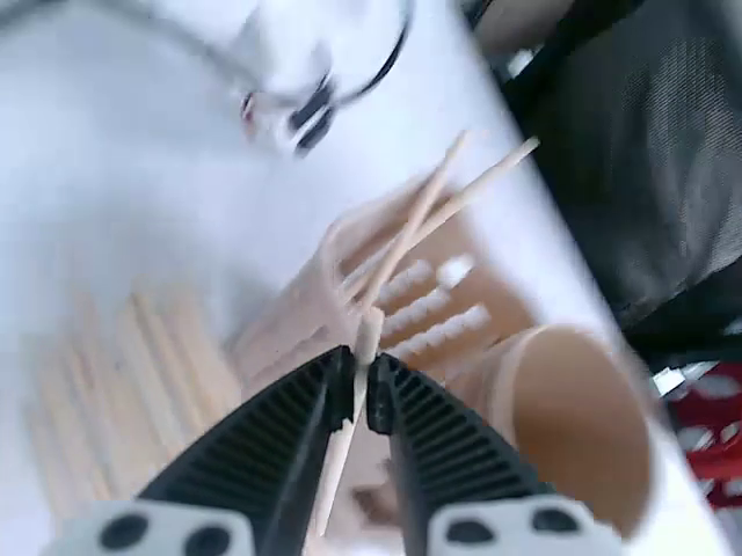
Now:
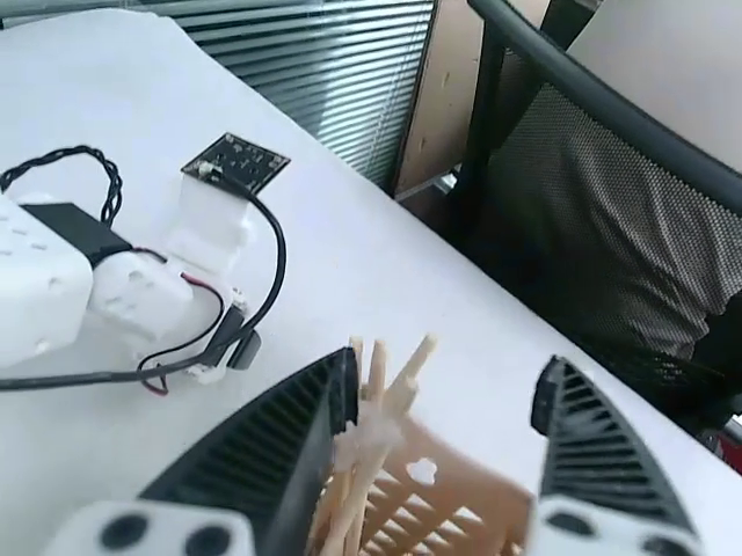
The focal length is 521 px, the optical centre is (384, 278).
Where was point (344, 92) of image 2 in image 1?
out of view
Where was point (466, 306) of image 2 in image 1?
[505, 187]
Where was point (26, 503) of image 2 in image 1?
[105, 194]
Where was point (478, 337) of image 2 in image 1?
[505, 217]
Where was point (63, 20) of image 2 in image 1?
out of view
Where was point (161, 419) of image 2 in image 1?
[229, 173]
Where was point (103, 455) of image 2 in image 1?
[176, 182]
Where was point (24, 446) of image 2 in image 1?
[111, 148]
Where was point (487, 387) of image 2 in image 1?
[498, 259]
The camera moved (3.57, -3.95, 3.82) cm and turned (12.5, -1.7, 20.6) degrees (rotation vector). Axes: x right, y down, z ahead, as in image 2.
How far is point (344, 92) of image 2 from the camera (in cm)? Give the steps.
In image 1: out of view, so can't triangulate
Estimated depth ~ 104.0 cm
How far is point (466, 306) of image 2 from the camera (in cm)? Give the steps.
In image 1: (505, 187)
Lens distortion: small
With the camera's turn undone = (505, 187) rotated by (-12.5, 1.7, -20.6) degrees = (499, 260)
Shift in y = 260 - 306 = -46 px
Pixels from centre = 260 - 278 = -18 px
Depth = (focal length * move down - pixels from centre * move ahead) / shift = (521 * (-3.95) - (-18) * 3.82) / (-46) = (-2057.95 - (-68.76)) / (-46) = -1989.19 / (-46) = 43.2 cm
